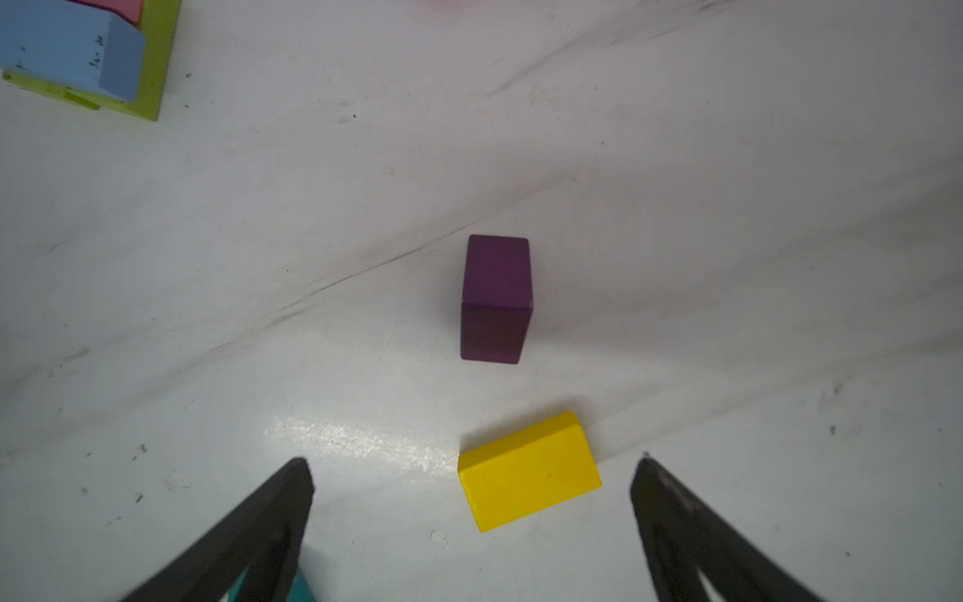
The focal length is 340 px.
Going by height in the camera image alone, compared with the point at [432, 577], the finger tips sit higher.
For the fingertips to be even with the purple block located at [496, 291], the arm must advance 2.5 in.
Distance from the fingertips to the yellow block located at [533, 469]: 2.8 in.
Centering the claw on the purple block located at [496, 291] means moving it 0.5 in to the right and 0.8 in up.
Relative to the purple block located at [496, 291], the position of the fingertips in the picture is lower.
